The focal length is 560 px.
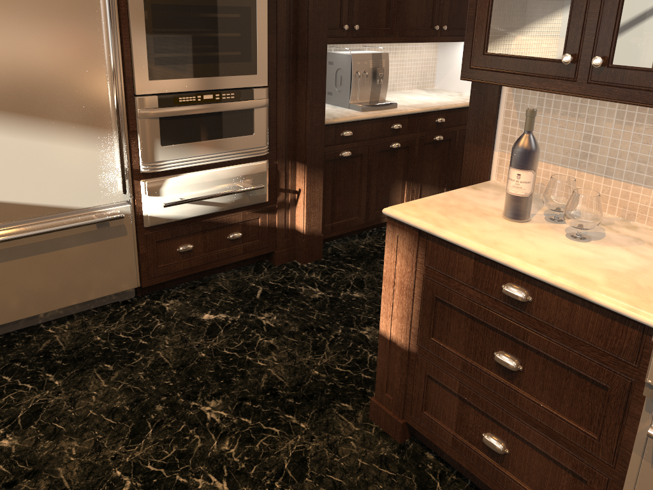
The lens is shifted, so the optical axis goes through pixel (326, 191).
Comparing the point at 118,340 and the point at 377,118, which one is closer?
the point at 118,340

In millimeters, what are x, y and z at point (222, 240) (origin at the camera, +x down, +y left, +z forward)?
(288, 612, 3305)

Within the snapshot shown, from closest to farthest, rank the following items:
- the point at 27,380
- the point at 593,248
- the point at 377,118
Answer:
the point at 593,248 → the point at 27,380 → the point at 377,118

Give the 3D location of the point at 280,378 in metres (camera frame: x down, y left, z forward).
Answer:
(0.83, 0.20, 2.50)

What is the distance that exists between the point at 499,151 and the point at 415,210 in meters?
0.58

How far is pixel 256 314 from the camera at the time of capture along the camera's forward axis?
3.01 metres

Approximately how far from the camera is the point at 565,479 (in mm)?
1620

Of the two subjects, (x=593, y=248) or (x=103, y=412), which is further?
(x=103, y=412)

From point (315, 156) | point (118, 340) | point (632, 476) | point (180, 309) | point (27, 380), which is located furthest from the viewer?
point (315, 156)

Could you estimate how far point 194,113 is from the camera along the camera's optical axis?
9.63 ft

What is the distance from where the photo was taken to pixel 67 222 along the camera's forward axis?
107 inches

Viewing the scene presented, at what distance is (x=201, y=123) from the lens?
9.81ft

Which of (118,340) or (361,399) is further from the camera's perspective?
(118,340)

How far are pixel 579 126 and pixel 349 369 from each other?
1434mm

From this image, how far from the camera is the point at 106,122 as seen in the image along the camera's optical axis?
270 cm

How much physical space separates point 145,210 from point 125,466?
1306 mm

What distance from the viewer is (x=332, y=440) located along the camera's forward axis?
215cm

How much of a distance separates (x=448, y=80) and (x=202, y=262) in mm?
2822

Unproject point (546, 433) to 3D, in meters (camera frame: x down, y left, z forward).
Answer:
(0.70, -0.64, 1.64)

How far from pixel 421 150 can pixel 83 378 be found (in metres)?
2.68

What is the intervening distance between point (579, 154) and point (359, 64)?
2.04 metres

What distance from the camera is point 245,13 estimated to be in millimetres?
2993

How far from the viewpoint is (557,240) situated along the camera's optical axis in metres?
1.74
